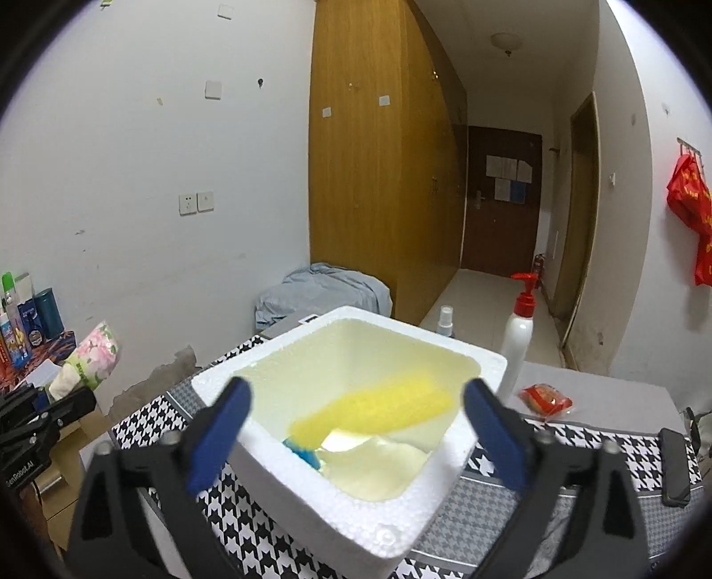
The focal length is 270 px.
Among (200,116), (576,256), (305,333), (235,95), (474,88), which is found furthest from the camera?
(474,88)

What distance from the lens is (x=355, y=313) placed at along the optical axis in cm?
27.9

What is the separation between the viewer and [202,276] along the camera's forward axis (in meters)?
1.070

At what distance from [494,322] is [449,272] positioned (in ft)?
3.222

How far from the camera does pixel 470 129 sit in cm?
294.9

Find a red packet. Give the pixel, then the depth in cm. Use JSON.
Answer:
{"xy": [545, 401], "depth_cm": 31.5}

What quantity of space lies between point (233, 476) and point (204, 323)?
3.459 ft

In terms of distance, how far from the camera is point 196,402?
350mm

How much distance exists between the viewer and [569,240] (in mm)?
1988

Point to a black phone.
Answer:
(674, 466)

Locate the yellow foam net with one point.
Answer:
[378,408]

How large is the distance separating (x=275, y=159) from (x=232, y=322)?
0.883m

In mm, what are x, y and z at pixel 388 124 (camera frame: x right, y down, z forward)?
(166, -921, 1184)

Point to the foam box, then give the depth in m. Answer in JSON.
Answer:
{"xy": [276, 370], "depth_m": 0.212}

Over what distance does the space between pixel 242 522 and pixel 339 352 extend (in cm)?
21.5

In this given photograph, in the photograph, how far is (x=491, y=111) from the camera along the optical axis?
8.806 feet

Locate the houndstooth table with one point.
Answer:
(579,440)

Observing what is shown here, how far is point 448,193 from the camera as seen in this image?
92.19 inches

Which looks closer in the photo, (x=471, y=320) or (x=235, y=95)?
(x=235, y=95)

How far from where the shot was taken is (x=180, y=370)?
103.3 cm

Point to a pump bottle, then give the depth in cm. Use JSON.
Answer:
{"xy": [519, 330], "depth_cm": 29.3}

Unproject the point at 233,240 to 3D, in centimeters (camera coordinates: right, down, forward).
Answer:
(-58.4, -29.7, 118.5)

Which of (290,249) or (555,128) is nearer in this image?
(290,249)
